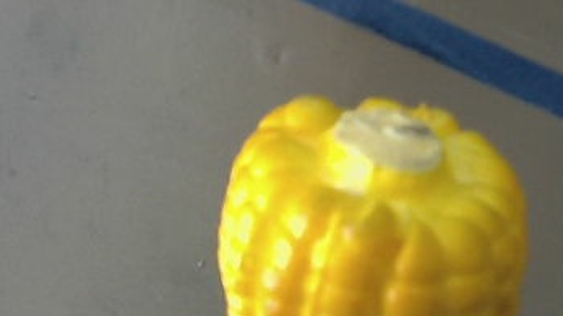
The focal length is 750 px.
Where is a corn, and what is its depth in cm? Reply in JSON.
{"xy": [373, 234], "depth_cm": 9.9}
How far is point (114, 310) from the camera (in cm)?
21.7
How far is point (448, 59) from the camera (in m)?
0.175
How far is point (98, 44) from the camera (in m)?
0.184
